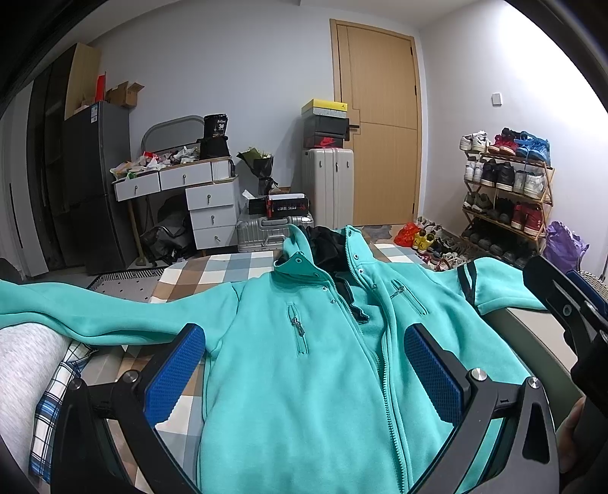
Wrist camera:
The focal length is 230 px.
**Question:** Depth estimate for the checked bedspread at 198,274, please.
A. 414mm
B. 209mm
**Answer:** A

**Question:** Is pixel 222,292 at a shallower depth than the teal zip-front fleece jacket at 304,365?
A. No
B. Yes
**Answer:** A

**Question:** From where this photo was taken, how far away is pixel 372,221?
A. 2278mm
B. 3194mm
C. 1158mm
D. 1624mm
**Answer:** D

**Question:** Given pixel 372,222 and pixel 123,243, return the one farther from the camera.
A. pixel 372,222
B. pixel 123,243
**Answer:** A

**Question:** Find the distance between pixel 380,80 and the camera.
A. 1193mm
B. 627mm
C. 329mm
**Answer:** A

